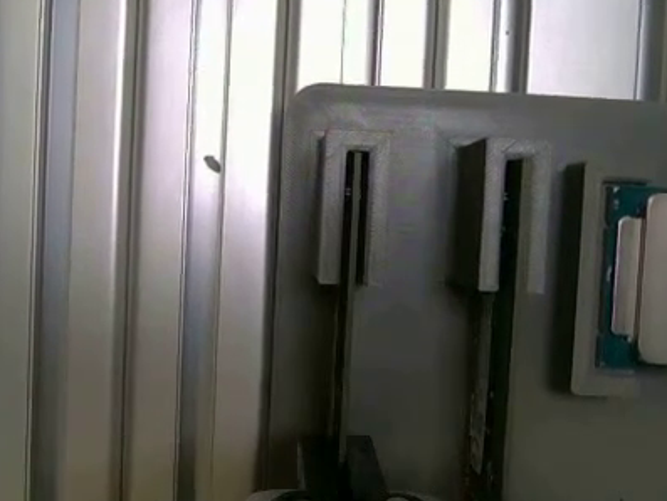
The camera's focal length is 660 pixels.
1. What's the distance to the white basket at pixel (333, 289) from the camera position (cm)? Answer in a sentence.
I can't find the white basket in this picture.
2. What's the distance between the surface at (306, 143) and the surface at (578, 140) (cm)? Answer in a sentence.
The real-world distance between the surface at (306, 143) and the surface at (578, 140) is approximately 7.0 cm.
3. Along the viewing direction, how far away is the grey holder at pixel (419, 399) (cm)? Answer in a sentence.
The camera is separated from the grey holder at pixel (419, 399) by 17.4 cm.
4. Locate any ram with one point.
(341, 298)
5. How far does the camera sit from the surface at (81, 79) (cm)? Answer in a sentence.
Looking through the camera, the surface at (81, 79) is about 16.9 cm away.
